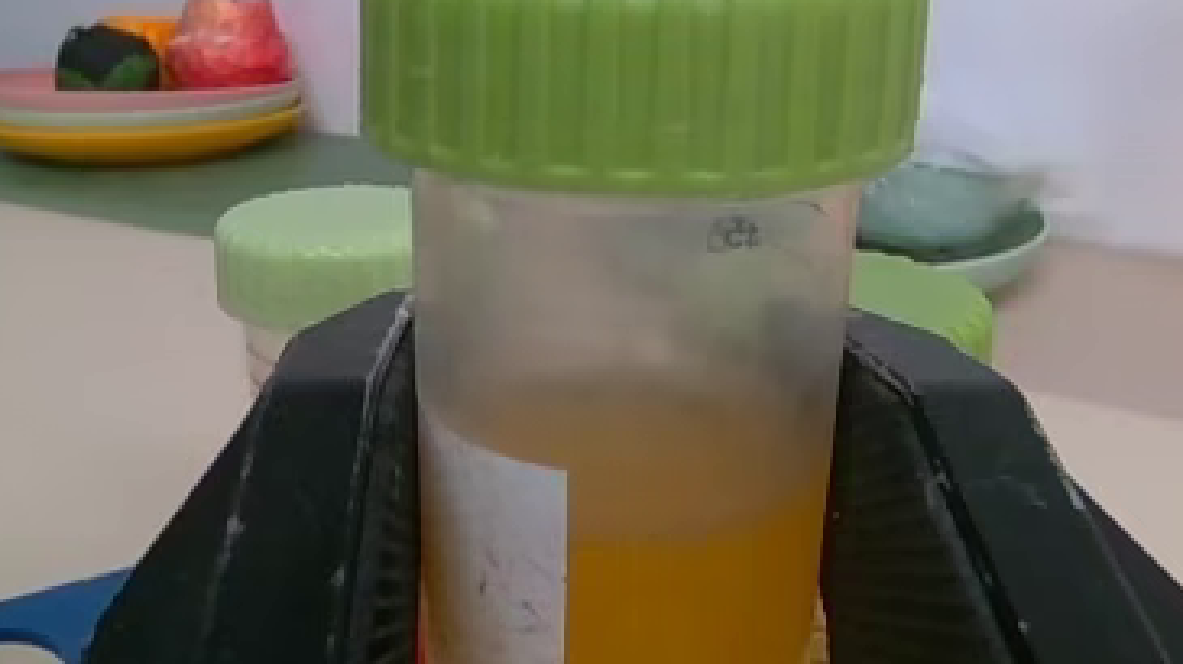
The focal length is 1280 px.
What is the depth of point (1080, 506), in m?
0.068
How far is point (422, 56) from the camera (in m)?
0.069
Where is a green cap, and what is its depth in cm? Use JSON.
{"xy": [597, 56], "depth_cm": 6.3}
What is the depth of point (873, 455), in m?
0.078
